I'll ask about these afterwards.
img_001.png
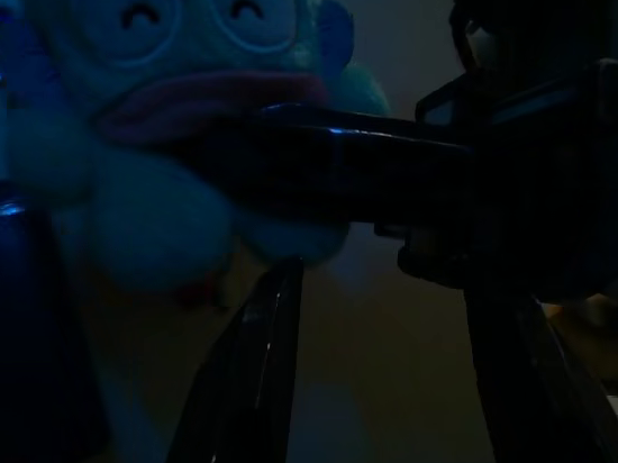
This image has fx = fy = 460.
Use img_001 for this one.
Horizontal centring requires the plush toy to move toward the right.
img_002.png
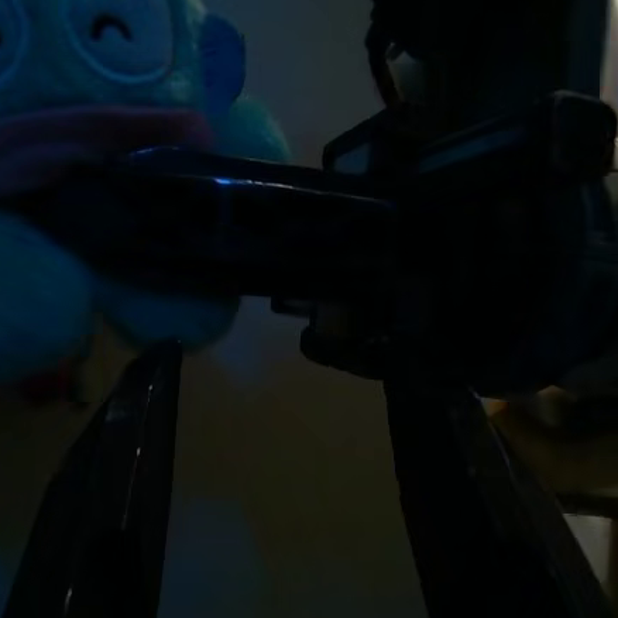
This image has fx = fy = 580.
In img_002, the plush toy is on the left.
